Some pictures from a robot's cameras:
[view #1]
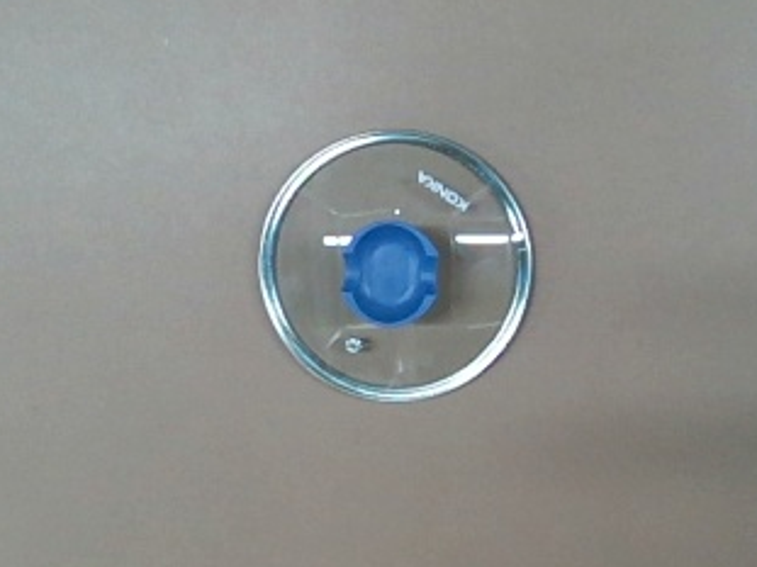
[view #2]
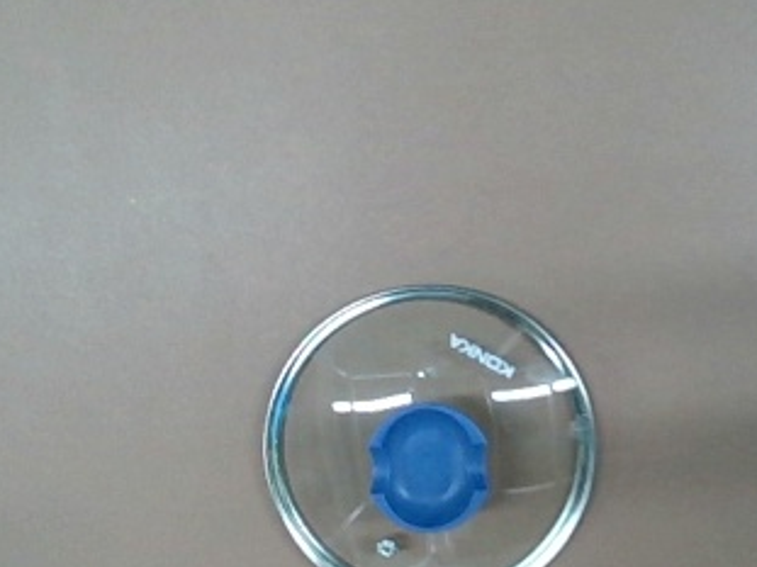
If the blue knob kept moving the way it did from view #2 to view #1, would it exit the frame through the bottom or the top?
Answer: the top
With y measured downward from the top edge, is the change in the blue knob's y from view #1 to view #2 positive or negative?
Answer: positive
